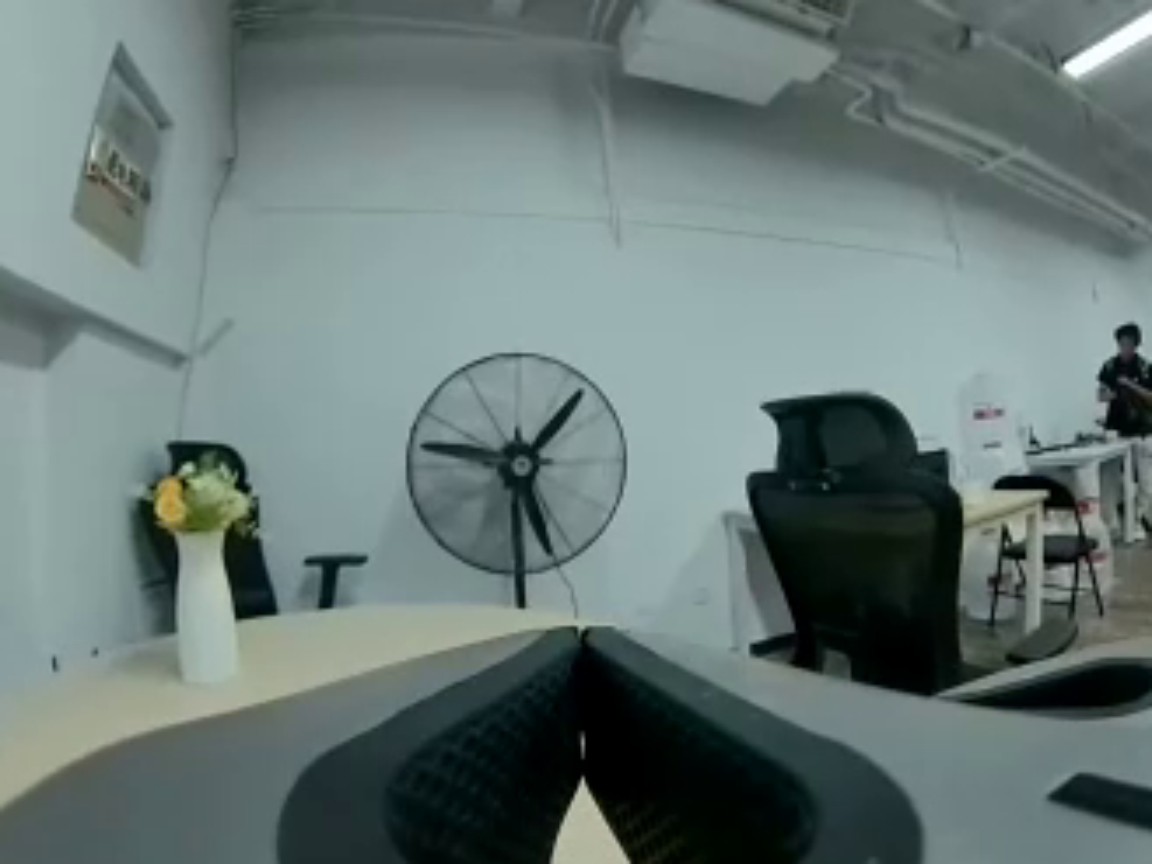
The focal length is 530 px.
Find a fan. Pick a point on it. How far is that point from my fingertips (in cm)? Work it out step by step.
Where the fingertips would meet: at (606, 613), depth ~ 11.0 cm
Fan: at (516, 501), depth ~ 191.7 cm
Ahead = object depth - fingertip depth = 191.7 - 11.0 = 180.7 cm
Right of the fingertips ~ -20.7 cm
Down from the fingertips ~ 43.2 cm
Total distance = sqrt(ahead**2 + right**2 + down**2) = sqrt(180.7**2 + (-20.7)**2 + 43.2**2) = 186.9 cm
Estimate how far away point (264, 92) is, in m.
2.121
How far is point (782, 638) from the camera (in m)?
2.399
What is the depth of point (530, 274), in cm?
239.4
